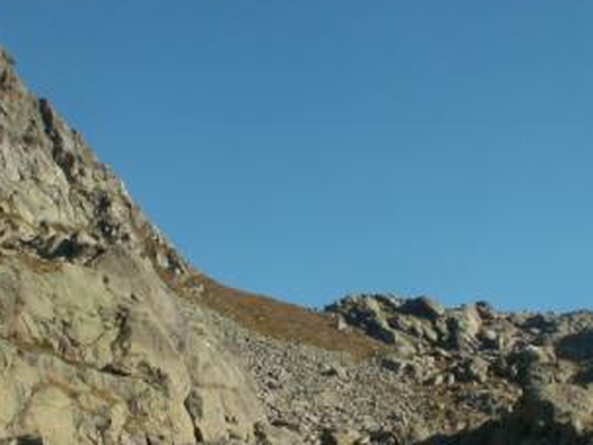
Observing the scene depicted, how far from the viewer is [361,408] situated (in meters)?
76.1

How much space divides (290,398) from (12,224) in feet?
79.9

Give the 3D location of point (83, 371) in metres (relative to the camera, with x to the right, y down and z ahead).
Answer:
(-10.91, 7.61, 49.15)

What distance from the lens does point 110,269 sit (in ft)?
199

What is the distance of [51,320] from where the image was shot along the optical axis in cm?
5127

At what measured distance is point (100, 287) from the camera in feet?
188

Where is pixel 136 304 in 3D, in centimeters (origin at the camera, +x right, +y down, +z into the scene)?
(-964, 496, 5802)

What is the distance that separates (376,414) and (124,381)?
1203 inches

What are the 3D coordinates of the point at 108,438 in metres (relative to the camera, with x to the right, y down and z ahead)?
(-9.09, 10.41, 46.29)

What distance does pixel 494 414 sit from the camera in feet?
256

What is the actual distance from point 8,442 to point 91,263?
23.9 meters

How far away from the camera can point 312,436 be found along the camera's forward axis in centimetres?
6283

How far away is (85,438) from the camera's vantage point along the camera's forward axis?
4544 cm

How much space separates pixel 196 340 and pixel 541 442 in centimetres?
2235

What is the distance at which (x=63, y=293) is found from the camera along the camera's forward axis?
5386 cm

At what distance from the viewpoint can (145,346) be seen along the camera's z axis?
178 ft
